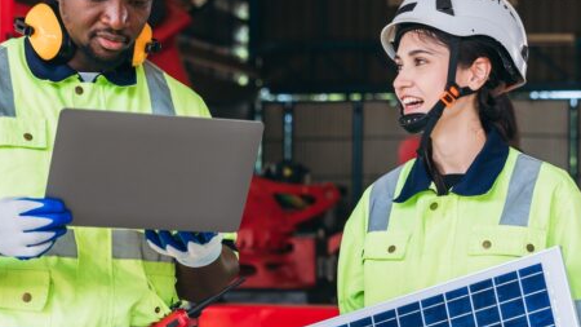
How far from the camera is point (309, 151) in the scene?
2721cm

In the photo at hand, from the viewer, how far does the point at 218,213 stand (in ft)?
7.45

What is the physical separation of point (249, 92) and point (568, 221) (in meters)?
24.4

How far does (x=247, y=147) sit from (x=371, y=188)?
0.68 m

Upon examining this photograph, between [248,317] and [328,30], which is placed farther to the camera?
[328,30]

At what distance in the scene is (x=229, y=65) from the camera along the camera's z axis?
2323 centimetres

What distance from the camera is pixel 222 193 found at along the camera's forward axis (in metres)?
2.27

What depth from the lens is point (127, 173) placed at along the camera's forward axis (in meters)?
2.18

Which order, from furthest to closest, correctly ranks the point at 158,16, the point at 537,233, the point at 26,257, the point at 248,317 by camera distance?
the point at 248,317, the point at 158,16, the point at 537,233, the point at 26,257

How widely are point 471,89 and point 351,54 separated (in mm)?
24209

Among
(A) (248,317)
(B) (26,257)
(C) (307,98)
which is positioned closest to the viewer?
(B) (26,257)

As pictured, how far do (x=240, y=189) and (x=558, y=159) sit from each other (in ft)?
78.5

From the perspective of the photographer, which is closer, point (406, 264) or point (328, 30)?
point (406, 264)

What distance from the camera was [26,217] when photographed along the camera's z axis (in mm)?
2108

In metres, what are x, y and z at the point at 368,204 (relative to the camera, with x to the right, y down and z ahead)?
(0.16, 0.09, 2.80)

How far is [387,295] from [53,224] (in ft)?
2.73

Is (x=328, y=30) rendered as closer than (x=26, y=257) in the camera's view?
No

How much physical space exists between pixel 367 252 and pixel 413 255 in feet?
0.33

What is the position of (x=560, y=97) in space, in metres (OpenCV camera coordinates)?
(5.25, -1.29, 25.68)

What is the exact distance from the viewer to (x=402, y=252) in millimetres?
2709

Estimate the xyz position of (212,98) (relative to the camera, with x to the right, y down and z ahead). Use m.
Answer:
(-1.44, -1.20, 25.05)

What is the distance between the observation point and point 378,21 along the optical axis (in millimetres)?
26942

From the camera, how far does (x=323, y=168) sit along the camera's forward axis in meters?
27.1
